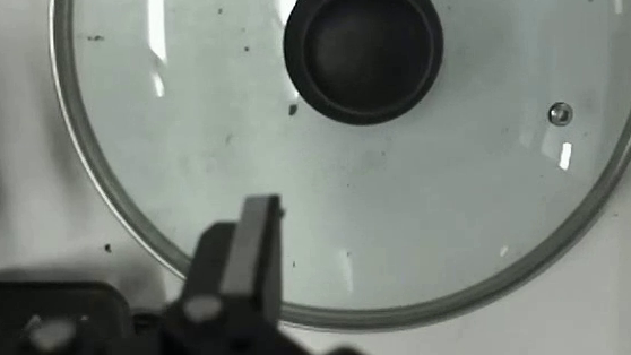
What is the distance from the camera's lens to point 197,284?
125 millimetres

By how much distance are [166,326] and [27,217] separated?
0.265m

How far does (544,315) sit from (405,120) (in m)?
0.108

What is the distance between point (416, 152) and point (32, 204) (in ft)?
0.536

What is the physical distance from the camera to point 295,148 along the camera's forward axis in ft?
1.134

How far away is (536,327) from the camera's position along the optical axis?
36.4 centimetres

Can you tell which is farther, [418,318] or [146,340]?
[418,318]

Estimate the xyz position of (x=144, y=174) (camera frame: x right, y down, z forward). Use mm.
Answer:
(-71, -1, 351)

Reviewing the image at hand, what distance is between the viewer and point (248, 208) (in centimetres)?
14.9

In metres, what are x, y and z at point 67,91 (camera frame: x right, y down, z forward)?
(-0.101, -0.036, 0.343)

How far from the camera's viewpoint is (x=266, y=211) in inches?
5.78

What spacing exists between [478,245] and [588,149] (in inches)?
2.41

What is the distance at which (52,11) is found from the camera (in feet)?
1.087

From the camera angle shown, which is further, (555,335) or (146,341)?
(555,335)

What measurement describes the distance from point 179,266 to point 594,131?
0.595ft

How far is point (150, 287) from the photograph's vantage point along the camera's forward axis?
1.192ft

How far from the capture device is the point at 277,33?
33.5cm

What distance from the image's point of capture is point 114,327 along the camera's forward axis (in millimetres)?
339

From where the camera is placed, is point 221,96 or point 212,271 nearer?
point 212,271

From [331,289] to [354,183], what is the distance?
0.157 feet

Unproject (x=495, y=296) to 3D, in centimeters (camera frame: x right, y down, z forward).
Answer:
(7.8, 5.1, 35.6)
